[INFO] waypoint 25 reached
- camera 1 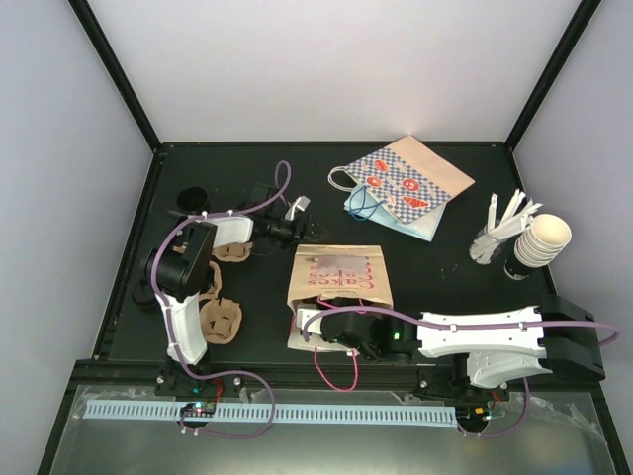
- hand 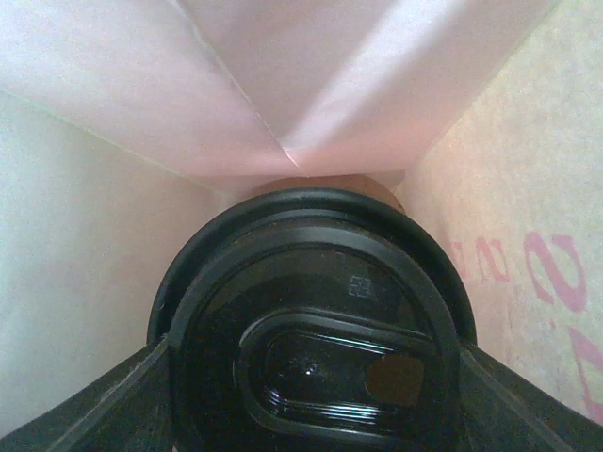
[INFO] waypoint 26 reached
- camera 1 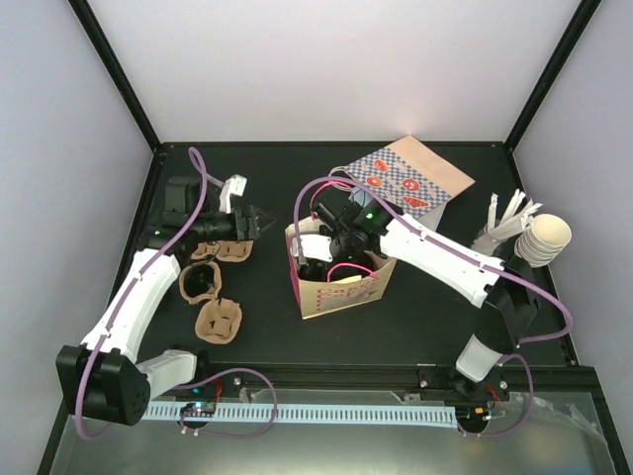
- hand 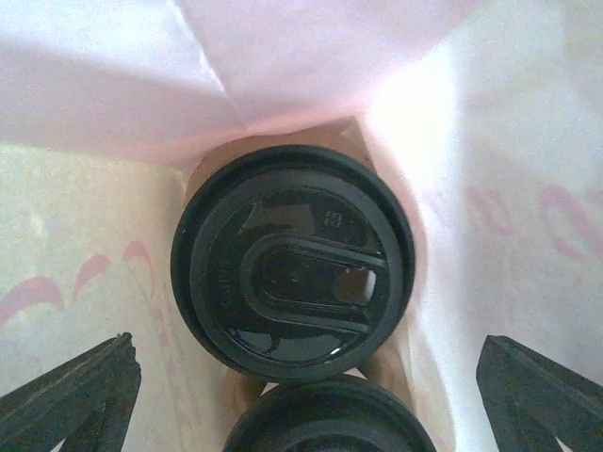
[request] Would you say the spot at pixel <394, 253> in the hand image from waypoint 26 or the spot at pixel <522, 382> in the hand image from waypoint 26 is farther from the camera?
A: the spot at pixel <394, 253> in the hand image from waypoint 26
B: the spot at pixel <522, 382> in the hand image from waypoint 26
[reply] A
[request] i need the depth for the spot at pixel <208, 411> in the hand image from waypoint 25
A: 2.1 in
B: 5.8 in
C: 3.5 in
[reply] C
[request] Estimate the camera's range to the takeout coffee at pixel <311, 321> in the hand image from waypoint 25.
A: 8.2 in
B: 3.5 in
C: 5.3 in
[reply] B
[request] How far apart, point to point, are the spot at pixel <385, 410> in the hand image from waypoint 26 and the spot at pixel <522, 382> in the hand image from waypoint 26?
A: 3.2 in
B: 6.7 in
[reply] A
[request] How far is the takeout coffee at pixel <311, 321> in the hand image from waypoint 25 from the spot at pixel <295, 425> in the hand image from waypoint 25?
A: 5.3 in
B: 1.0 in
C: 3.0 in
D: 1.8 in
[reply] B
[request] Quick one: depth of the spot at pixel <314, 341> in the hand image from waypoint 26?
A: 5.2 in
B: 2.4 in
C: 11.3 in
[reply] A
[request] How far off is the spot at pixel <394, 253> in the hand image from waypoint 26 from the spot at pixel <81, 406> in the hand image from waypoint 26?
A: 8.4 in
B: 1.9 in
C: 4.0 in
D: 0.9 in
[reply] C
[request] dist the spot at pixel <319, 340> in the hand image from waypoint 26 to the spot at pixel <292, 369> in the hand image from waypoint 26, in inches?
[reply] 0.6 in
